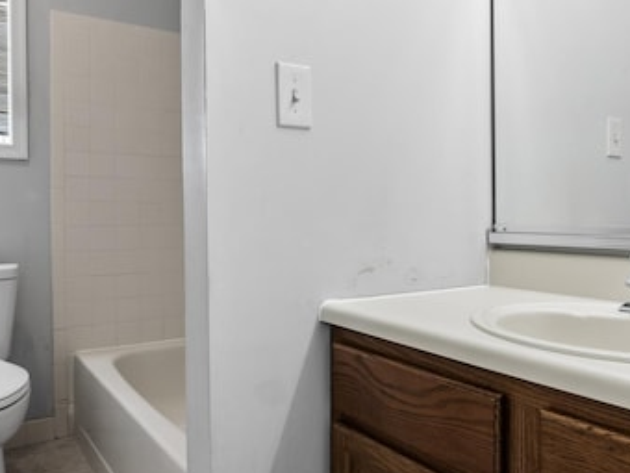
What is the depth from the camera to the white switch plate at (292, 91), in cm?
106.2
